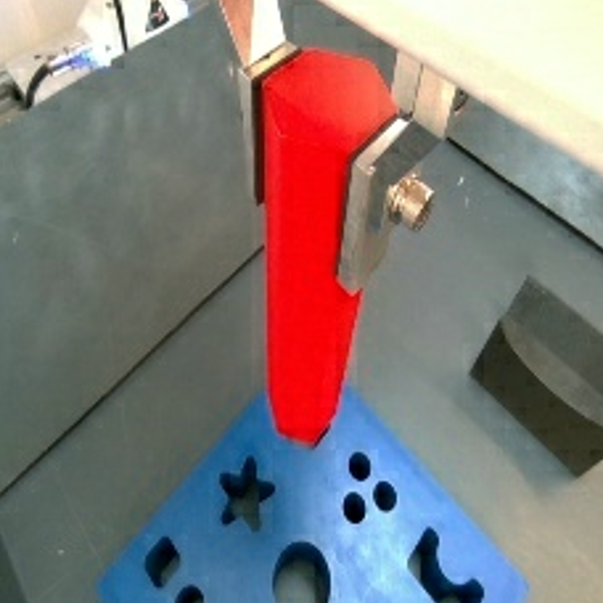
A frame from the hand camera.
Operator: Camera-to-blue board at pixel (207, 585) range in meters? Digits only.
Robot: 0.300
Operator: What depth would a depth sensor at the camera report for the spot at pixel (115, 128) in meters? Digits only.
Robot: 0.403
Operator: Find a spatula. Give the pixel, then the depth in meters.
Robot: Not in view
